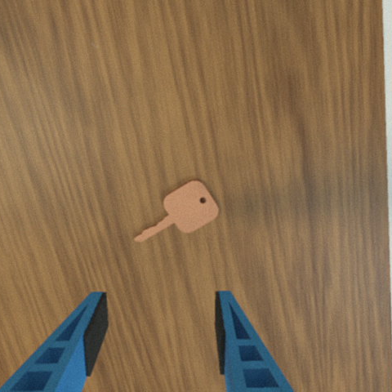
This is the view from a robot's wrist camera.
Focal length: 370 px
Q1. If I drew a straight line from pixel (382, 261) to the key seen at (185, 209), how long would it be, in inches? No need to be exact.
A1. 5 inches

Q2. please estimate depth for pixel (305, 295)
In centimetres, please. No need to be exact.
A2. 24 centimetres

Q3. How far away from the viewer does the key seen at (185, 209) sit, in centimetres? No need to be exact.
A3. 22 centimetres

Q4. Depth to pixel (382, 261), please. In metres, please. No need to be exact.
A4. 0.23 metres

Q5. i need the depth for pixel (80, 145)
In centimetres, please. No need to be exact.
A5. 21 centimetres

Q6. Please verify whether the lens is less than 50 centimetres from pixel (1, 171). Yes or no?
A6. yes

